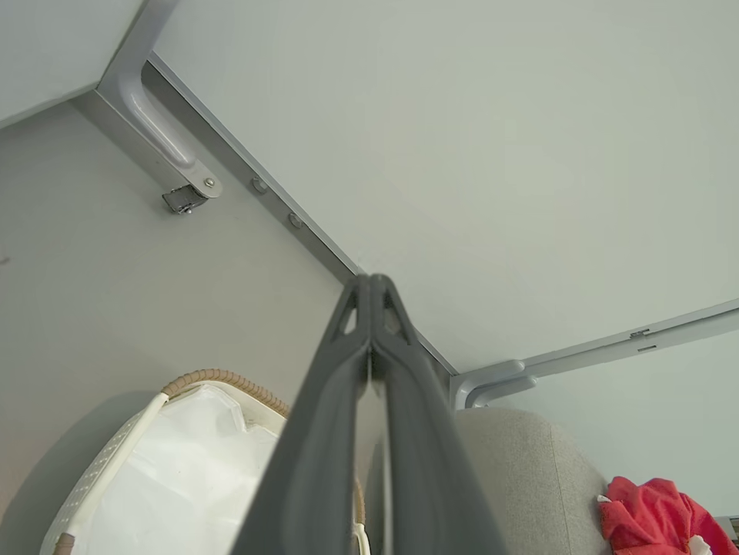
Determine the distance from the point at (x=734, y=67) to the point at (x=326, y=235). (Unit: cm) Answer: 64.9 cm.
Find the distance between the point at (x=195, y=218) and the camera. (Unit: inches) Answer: 24.3 in.
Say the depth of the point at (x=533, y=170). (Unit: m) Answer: 0.591 m.
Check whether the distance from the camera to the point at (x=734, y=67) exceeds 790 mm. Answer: No.
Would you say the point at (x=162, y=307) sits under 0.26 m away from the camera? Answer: No.
